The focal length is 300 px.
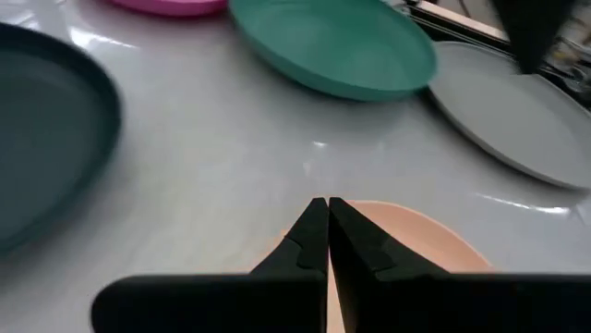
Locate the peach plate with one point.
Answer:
(406, 242)

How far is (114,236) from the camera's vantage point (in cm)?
17.6

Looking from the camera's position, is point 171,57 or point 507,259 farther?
point 171,57

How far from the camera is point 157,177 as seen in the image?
0.208 metres

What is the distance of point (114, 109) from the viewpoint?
212 mm

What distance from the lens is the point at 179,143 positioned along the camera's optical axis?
230mm

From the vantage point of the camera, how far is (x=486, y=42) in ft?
1.709

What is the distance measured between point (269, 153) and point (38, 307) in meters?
0.166

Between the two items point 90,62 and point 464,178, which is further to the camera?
point 464,178

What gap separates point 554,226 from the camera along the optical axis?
0.285 meters

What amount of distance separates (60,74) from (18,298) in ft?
0.545

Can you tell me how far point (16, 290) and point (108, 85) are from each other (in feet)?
0.460

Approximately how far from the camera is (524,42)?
0.204 m

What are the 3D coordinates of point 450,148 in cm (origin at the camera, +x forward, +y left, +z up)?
(31.8, -16.5, 2.0)

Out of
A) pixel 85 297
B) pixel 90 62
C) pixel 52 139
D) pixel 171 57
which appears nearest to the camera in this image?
pixel 85 297

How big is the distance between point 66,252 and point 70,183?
0.045 metres

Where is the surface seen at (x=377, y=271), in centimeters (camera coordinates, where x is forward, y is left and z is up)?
(6.0, -1.6, -2.1)

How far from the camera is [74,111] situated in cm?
21.9
